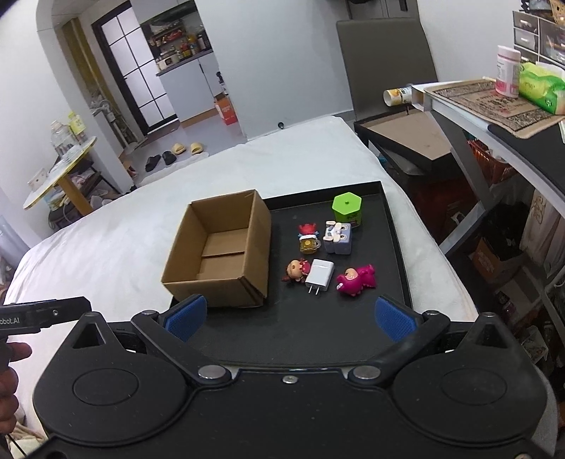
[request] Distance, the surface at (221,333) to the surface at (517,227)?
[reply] 0.85 m
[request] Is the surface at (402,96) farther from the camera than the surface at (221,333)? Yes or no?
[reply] yes
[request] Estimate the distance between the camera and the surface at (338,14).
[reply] 1.27 m
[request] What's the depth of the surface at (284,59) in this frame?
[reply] 1.49 m
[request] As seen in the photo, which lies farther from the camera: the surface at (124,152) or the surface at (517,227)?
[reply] the surface at (124,152)
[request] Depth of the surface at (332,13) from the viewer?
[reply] 1.26 m
